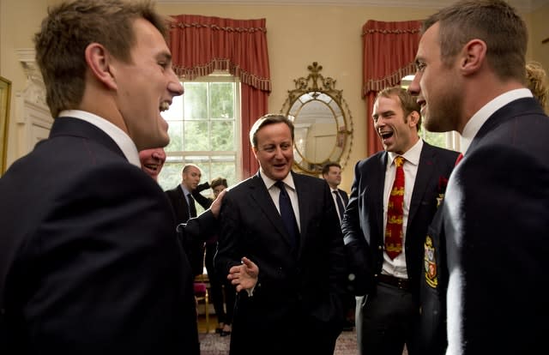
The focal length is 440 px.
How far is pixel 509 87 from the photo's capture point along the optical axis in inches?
42.4

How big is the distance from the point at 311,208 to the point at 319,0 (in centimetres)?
442

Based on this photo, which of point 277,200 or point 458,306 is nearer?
point 458,306

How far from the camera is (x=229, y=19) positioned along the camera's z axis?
5469 mm

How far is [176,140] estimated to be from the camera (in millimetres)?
5762

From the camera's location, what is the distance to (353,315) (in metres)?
4.88

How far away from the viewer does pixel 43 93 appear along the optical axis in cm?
418

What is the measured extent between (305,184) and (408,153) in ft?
1.77

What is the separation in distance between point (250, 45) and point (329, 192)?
12.4 ft

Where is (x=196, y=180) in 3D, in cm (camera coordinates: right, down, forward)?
(-82, 3, 459)

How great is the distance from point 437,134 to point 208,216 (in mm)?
4896

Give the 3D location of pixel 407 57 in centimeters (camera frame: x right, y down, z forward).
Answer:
(171, -154, 562)

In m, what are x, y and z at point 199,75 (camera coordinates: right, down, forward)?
(-0.93, -1.27, 5.43)

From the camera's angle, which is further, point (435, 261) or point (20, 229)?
point (435, 261)

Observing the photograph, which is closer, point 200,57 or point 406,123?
point 406,123

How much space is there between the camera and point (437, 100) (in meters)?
1.20

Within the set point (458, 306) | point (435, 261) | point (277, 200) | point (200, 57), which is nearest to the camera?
point (458, 306)

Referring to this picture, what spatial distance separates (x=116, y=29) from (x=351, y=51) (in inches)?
203

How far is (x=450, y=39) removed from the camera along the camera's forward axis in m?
1.16

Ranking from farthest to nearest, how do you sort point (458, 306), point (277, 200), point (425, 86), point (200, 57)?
1. point (200, 57)
2. point (277, 200)
3. point (425, 86)
4. point (458, 306)

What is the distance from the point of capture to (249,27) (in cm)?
546

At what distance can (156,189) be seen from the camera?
77 centimetres

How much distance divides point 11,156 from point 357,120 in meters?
3.91
